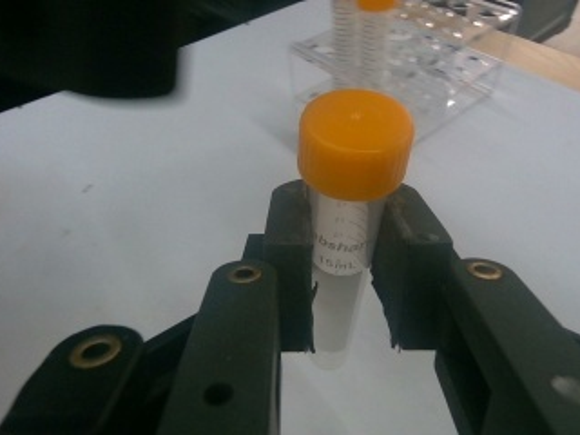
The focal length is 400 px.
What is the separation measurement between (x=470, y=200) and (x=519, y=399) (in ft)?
0.747

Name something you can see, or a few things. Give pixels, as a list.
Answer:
- tube (341, 299)

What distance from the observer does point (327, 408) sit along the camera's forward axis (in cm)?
18.1

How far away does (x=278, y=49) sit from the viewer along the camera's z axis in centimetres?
41.0

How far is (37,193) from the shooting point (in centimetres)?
29.5

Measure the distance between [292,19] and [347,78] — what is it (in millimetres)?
268

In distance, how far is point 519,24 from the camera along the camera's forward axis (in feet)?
4.467

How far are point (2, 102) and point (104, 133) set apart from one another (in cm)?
16.2

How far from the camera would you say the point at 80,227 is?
10.61 inches

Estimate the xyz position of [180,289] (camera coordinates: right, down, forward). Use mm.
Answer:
(-63, 41, 231)

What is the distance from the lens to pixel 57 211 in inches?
11.08

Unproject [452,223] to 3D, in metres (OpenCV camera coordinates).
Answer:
(0.103, 0.004, 0.243)

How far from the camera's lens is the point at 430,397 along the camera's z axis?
17.9cm

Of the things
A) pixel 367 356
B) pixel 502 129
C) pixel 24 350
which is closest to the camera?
pixel 367 356

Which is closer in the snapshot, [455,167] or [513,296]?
[513,296]

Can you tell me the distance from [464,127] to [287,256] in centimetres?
27.8

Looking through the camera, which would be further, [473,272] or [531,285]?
[531,285]

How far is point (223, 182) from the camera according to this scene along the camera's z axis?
0.286 meters
